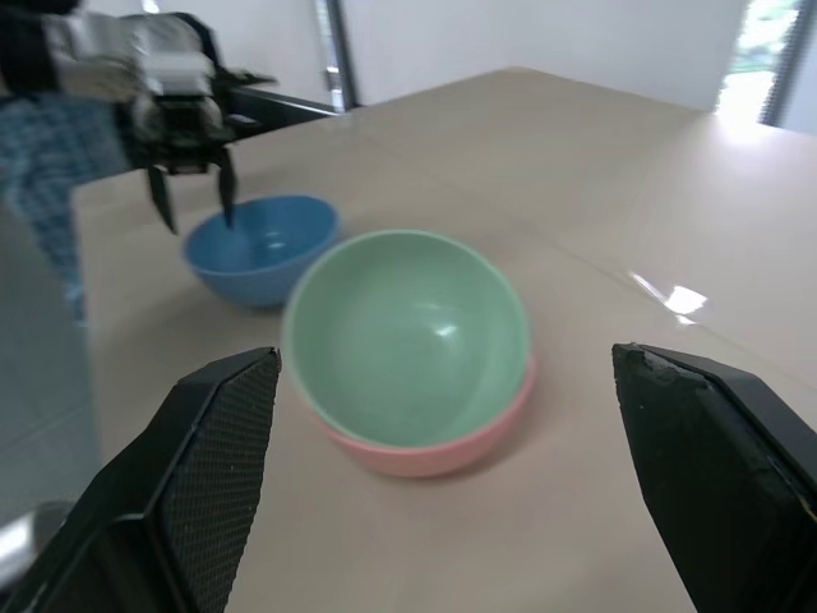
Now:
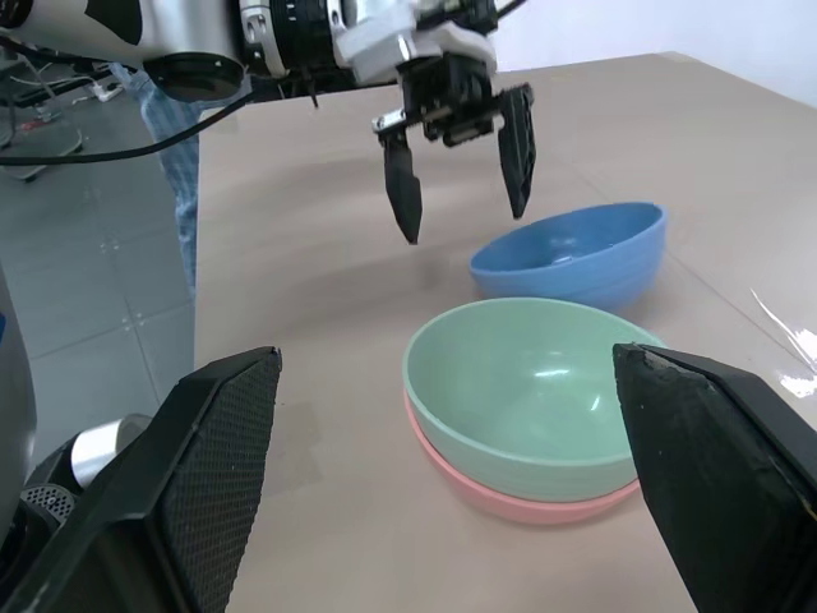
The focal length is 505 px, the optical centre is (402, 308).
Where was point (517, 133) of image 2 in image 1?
moved
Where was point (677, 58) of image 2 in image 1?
[520, 69]
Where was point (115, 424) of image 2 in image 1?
[23, 522]
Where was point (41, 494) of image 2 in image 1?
out of view
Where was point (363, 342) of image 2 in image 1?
hidden
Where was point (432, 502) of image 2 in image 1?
[349, 503]
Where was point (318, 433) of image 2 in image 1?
hidden
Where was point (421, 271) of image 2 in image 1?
hidden
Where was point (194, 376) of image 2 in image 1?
on the gripper
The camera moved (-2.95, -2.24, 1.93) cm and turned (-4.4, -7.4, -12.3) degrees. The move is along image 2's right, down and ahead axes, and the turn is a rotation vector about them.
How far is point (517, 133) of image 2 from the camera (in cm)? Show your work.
Match in image 1: it moved, so can't triangulate
Depth by eye ~ 31.3 cm
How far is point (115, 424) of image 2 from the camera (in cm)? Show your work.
Match in image 1: (23, 522)
Lens distortion: small
Corrected for the turn = (23, 522) rotated by (4.4, 7.4, 12.3) degrees = (95, 393)
Shift in y = 393 - 424 = -31 px
Pixels from centre = 393 - 308 = 85 px
Depth = (focal length * move down - pixels from centre * move ahead) / shift = (505 * (-2.24) - 85 * 1.93) / (-31) = (-1131.2 - 164.05) / (-31) = -1295.25 / (-31) = 41.8 cm
